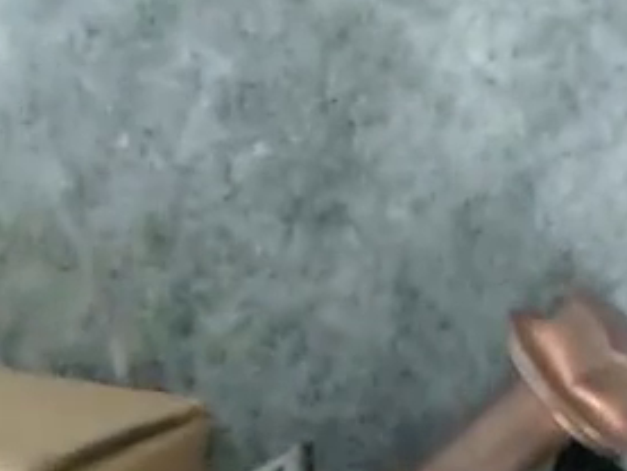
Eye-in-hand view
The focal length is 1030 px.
From the lens, pixel <605, 365> is about 12.4cm away.
The vector from pixel <605, 365> to pixel <252, 281> has a length of 5.2cm.
The range from the camera to pixel <474, 266> is 14.1cm.
Between pixel <198, 300> and pixel <612, 345>, the one more in the foreground is pixel <612, 345>.
The distance from the camera to pixel <252, 281> comes out to 14.9cm.
